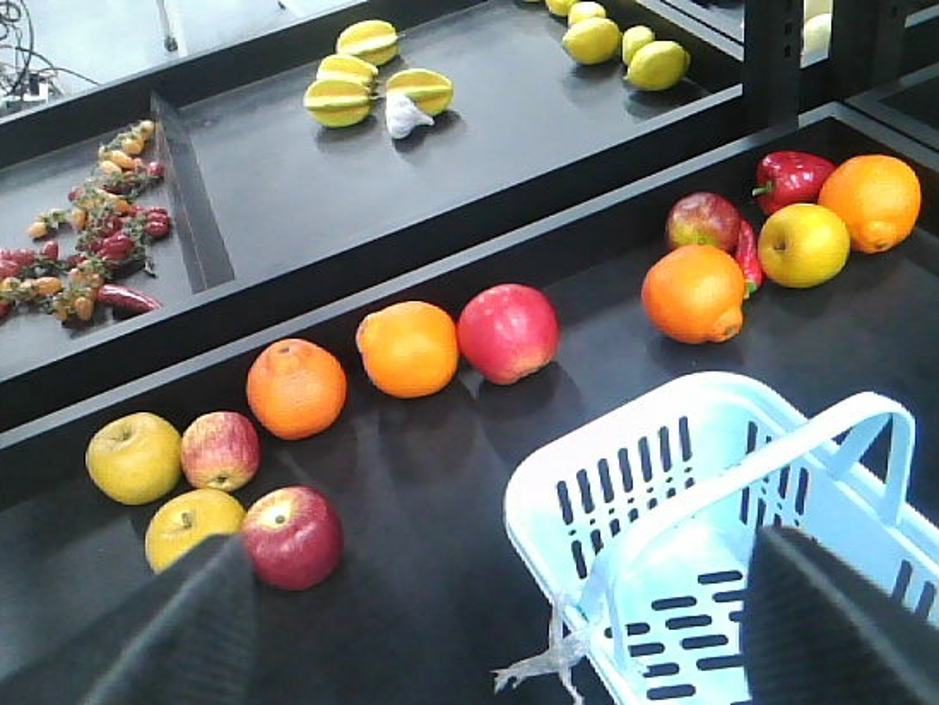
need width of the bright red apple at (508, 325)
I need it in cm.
About 9.4 cm.
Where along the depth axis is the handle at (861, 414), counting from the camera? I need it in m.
About 0.402 m.
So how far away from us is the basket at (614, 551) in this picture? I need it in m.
About 0.389 m.
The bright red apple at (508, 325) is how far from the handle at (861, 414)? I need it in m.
About 0.399 m.
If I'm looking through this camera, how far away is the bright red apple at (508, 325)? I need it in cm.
About 76.0 cm.
